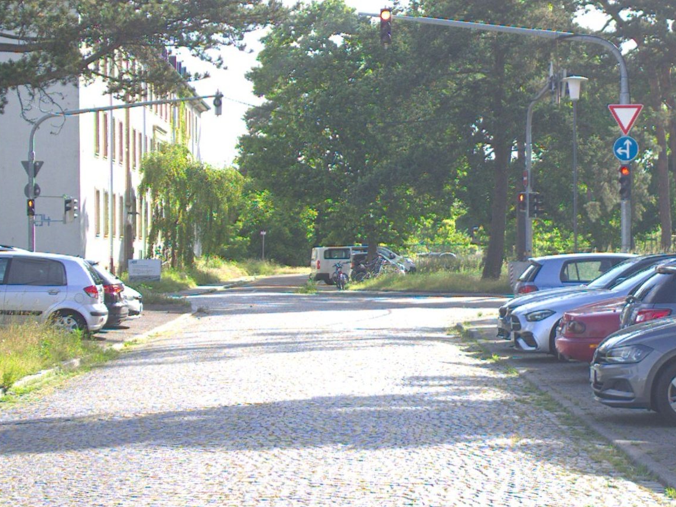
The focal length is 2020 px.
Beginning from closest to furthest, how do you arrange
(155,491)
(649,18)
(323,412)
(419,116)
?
(155,491)
(323,412)
(649,18)
(419,116)

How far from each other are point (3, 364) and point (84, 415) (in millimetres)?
5239

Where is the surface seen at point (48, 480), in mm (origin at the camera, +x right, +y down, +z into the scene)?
(-1949, 1518, 13639)

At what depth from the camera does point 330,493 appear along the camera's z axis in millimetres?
12637

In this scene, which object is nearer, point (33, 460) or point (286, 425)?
point (33, 460)

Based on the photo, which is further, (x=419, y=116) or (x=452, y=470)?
(x=419, y=116)

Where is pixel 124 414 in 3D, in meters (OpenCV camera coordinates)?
(-2.00, 1.50, 19.02)

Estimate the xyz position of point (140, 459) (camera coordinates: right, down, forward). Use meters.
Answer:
(-1.44, 1.50, 14.83)

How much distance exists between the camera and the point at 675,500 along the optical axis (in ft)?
43.6

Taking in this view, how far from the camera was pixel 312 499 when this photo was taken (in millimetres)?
12461

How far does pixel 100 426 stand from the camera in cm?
1755

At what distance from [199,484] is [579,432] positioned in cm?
594

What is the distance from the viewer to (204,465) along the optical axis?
14.1 meters

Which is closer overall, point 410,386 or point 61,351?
point 410,386

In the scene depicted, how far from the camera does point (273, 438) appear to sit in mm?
16243

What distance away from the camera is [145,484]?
42.9ft

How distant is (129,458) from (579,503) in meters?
3.76

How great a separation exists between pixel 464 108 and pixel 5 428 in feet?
194

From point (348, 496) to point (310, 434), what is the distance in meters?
4.25

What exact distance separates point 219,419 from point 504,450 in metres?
3.19

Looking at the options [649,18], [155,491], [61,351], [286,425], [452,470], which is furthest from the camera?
[649,18]

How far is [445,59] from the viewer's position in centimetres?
7473

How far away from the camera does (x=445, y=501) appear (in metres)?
12.2
